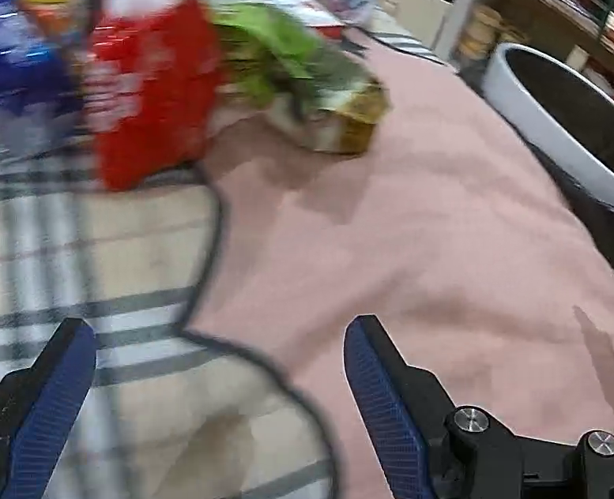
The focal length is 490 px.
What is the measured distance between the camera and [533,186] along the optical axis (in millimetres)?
277

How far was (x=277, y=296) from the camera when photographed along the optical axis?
0.17 meters

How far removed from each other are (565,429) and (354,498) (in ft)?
0.34

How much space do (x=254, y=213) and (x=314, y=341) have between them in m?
0.06

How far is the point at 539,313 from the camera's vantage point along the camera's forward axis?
0.691 feet

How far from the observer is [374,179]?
0.752 feet

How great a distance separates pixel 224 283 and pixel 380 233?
7.5 centimetres

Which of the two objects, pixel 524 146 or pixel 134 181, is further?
pixel 524 146

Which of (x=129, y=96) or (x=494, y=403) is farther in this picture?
(x=494, y=403)

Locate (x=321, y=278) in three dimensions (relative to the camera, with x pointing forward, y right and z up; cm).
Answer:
(18.1, 0.5, -1.1)

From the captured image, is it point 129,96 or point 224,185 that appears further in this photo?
point 224,185

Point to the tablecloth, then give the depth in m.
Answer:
(395,187), 0.232 m

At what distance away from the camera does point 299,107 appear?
0.669ft

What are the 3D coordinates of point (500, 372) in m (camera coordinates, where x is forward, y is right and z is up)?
(0.182, 0.079, -0.050)

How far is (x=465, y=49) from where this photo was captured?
131.0 cm

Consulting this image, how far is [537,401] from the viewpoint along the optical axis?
0.587ft

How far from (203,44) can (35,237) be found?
88 mm

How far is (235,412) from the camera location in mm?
139
